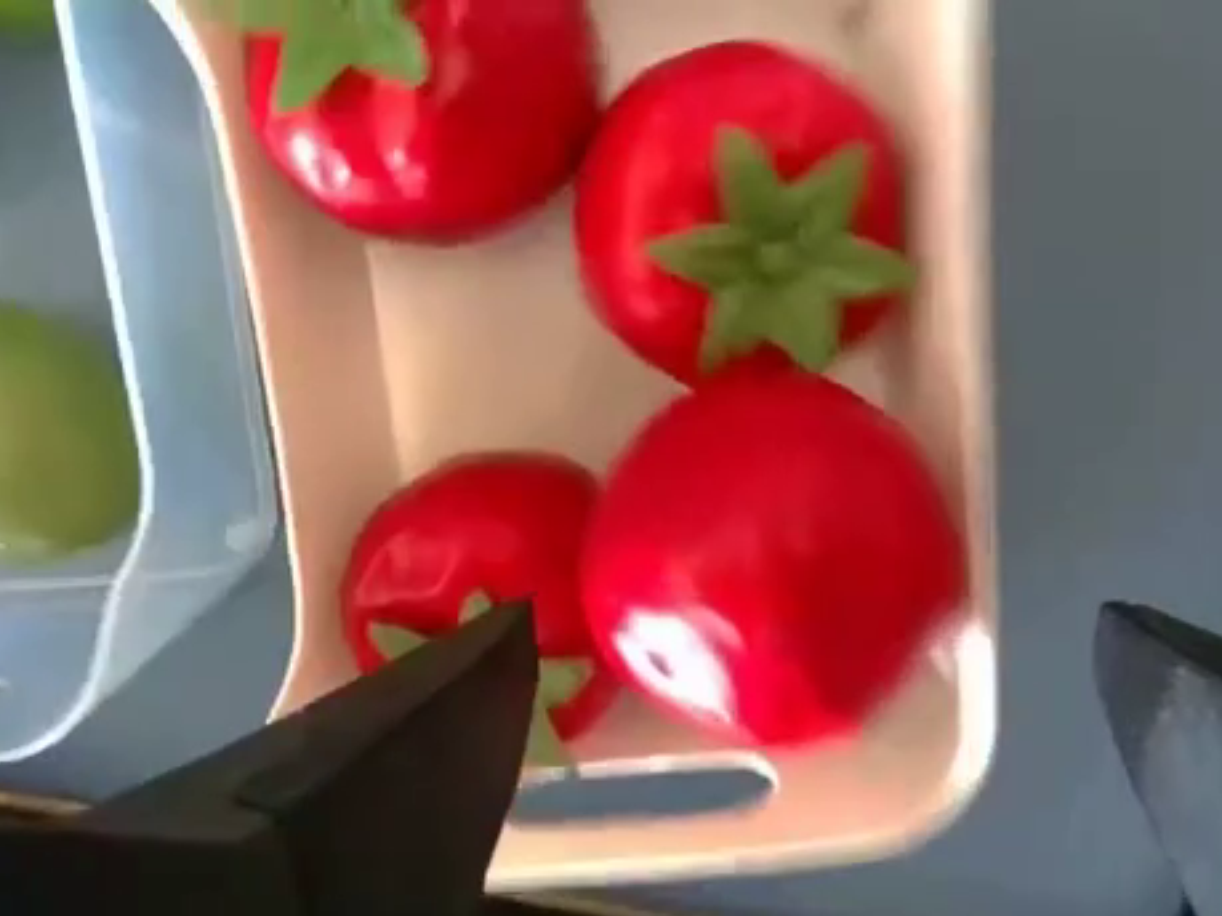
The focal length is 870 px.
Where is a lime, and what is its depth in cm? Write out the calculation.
Location: (9, 448)
Edges: (10, 304), (10, 563)
Apparent span = 563 - 304 = 259 px
Physical span ~ 6.2 cm
Depth = focal length * physical span / apparent span = 870 * 6.2 / 259 = 20.8 cm
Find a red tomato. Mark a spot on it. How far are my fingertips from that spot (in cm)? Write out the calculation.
Where the fingertips would meet: pixel (822, 638), depth ~ 11.0 cm
Red tomato: pixel (773, 568), depth ~ 14.0 cm
Forward = object depth - fingertip depth = 14.0 - 11.0 = 3.0 cm
Right of the fingertips ~ -0.5 cm
Down from the fingertips ~ -0.6 cm
Distance = sqrt(forward**2 + right**2 + down**2) = sqrt(3.0**2 + (-0.5)**2 + (-0.6)**2) = 3.1 cm
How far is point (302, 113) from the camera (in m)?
0.157
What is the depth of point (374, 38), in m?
0.151
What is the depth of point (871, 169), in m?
0.166
